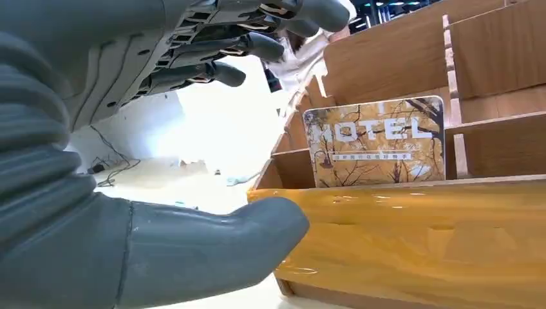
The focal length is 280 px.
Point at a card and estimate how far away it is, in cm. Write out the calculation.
Position in the image: (376, 142)
Edges: (308, 146), (443, 137)
Span in the image = √((443 - 308)² + (146 - 137)²) = 135 px
Physical span ≈ 5.3 cm
Depth = focal length · physical span / span in the image = 280 · 5.3 / 135 = 11.0 cm
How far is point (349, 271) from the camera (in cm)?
13.4
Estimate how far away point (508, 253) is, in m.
0.10
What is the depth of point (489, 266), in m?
0.10
